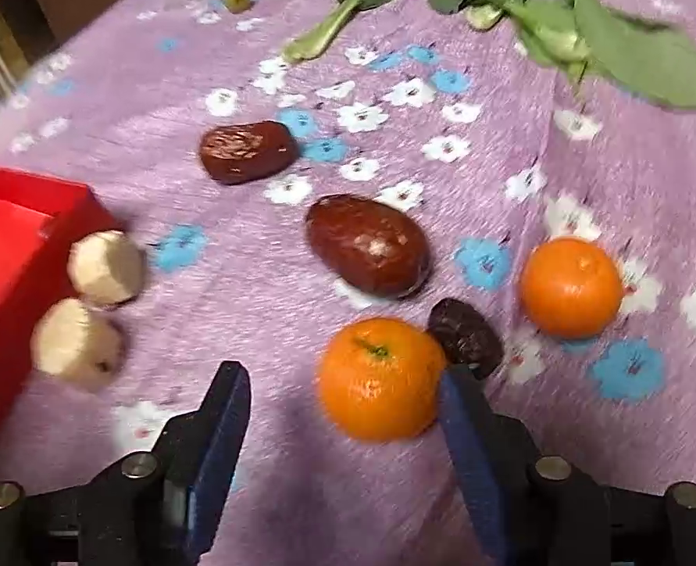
Compare the spot at [48, 89] with the spot at [644, 60]: which one is closer to the camera? The spot at [644, 60]
What's the camera depth reading for the spot at [469, 195] in cm? 18.7 cm
camera to the spot at [97, 325] distance pls
Give it in cm. 15.7 cm
what is distance of the spot at [530, 211] to the camera
Give it in cm. 17.4 cm
4.3 cm — is the spot at [167, 445] closer than that to the camera? Return a boolean. False
